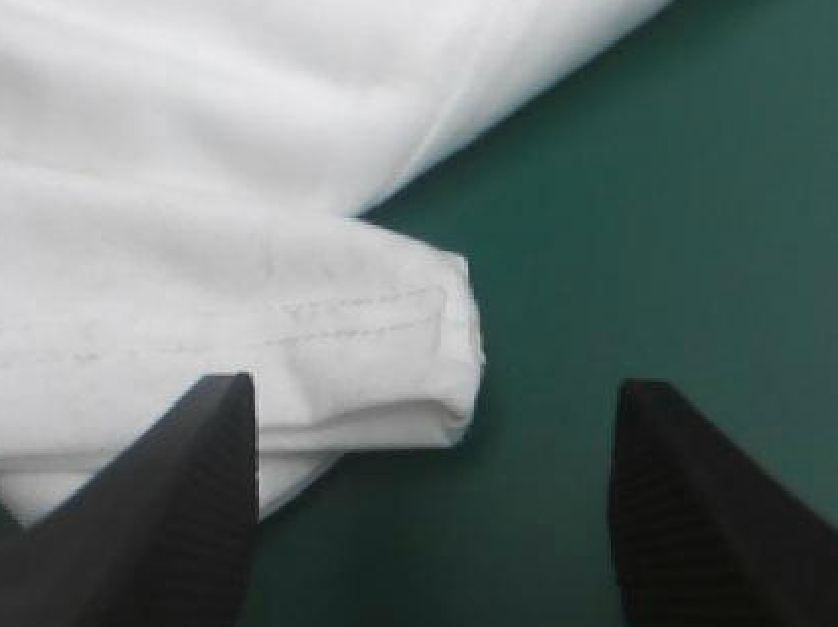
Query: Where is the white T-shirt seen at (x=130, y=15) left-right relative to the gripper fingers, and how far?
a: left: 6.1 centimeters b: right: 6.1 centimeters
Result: a: left: 6.1 centimeters
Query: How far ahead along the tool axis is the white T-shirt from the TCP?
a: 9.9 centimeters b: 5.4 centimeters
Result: a: 9.9 centimeters
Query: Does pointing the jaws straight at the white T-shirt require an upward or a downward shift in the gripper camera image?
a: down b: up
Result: b: up
